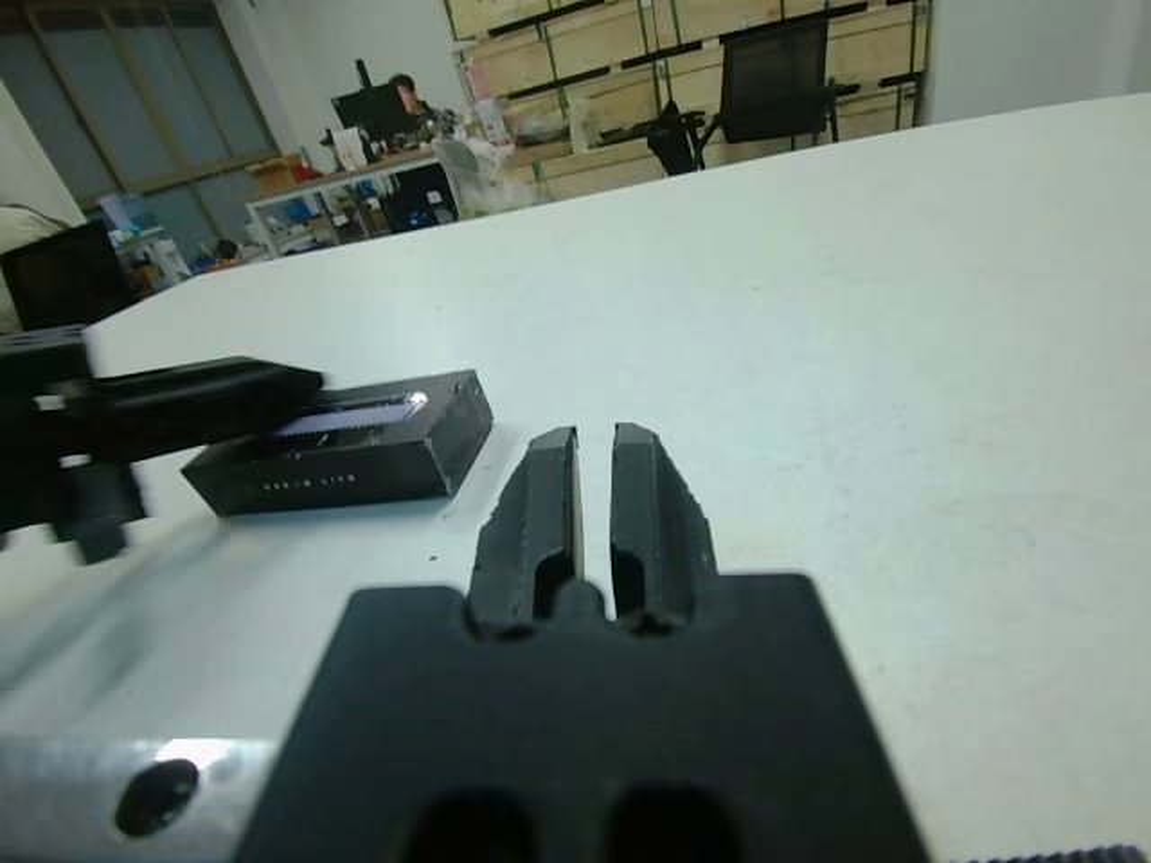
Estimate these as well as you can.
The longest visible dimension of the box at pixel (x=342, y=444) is 0.133 metres.
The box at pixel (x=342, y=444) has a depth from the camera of 0.212 metres.
